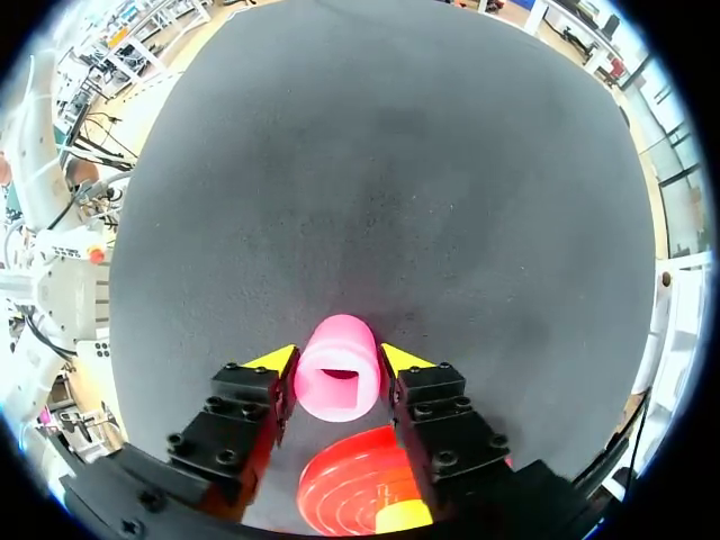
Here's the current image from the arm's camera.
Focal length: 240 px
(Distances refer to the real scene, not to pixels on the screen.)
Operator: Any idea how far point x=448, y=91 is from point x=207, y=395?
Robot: 0.296 m
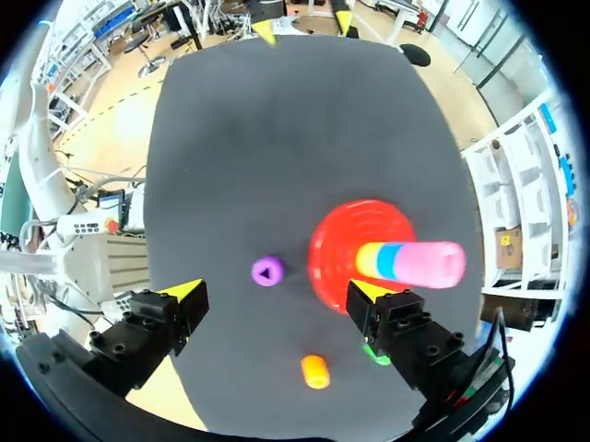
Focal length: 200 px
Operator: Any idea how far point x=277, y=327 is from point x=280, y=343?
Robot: 0.029 m
